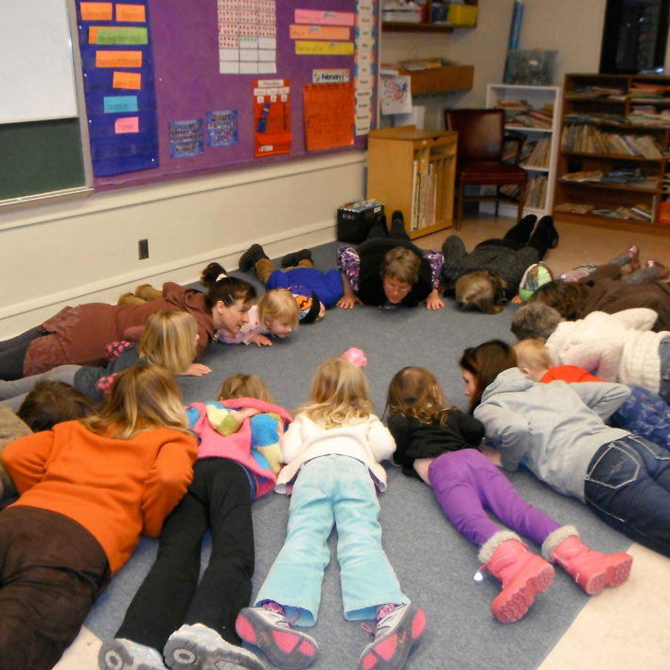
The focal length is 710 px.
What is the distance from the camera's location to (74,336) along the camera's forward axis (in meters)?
2.86

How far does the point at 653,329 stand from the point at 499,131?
2.86m

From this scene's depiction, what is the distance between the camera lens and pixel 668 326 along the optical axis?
123 inches

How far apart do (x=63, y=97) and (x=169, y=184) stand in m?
0.78

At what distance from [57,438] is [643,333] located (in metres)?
2.09

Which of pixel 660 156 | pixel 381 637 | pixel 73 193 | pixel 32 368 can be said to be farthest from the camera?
pixel 660 156

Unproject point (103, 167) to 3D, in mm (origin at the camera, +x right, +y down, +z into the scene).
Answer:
(-1149, -829, 3530)

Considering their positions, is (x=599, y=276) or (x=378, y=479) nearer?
(x=378, y=479)

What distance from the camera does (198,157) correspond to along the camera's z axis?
13.2 feet

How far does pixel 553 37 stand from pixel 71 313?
444cm

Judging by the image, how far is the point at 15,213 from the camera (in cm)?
324

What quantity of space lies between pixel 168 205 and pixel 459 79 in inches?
120

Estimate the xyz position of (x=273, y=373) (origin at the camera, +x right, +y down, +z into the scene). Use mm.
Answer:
(-263, 163, 3014)

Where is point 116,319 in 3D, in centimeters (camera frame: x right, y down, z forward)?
(-91, -6, 296)

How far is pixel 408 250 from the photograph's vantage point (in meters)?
3.61

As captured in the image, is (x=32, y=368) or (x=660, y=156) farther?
(x=660, y=156)

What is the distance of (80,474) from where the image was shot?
1781 millimetres

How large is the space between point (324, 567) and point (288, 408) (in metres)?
0.95

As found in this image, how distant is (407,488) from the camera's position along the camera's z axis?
7.25 ft

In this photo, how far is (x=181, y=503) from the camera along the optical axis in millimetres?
1941

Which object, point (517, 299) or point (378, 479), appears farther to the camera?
point (517, 299)

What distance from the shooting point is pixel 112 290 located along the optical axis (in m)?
3.76

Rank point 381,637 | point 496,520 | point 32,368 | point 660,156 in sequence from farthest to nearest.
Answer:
point 660,156 > point 32,368 > point 496,520 > point 381,637
